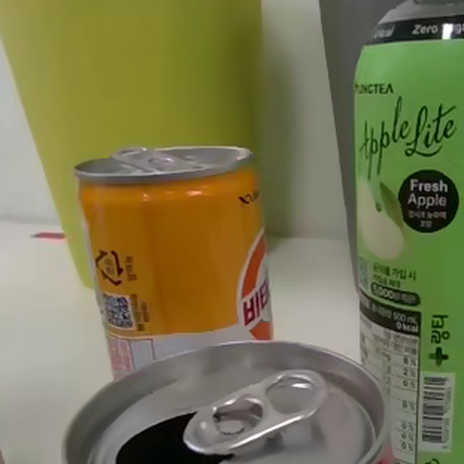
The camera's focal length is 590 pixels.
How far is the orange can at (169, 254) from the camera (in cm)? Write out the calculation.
Real size: about 5.0 cm
Opposite edges: (91, 268), (264, 238)
Size in pixels = sqrt((264 - 91)^2 + (268 - 238)^2) = 176 px
Depth = focal length * real size / size in pixels = 590 * 5.0 / 176 = 16.8 cm
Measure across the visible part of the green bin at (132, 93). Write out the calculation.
Real size: about 18.0 cm
Opposite edges: (29, 127), (262, 46)
Size in pixels = sqrt((262 - 29)^2 + (127 - 46)^2) = 247 px
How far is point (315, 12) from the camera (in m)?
0.480
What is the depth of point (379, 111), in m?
0.181
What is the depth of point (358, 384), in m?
0.103
